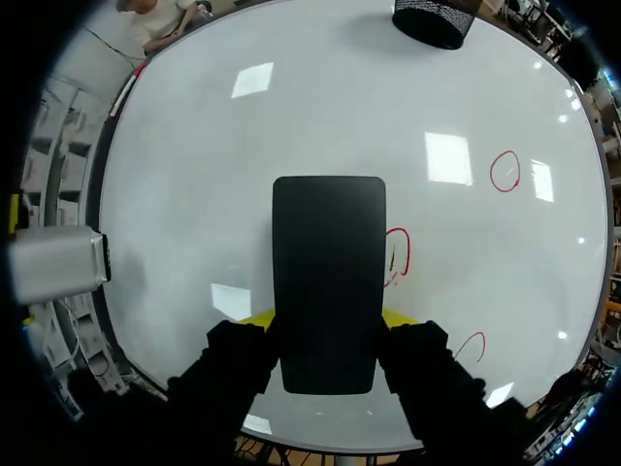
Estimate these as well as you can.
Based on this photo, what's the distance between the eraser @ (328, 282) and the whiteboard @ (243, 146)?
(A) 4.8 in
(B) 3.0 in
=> (A)
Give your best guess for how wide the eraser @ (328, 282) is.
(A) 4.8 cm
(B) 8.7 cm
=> (A)
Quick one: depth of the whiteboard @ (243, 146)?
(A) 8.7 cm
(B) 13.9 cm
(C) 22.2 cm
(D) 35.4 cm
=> (B)
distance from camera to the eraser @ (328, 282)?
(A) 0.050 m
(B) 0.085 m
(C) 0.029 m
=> (B)
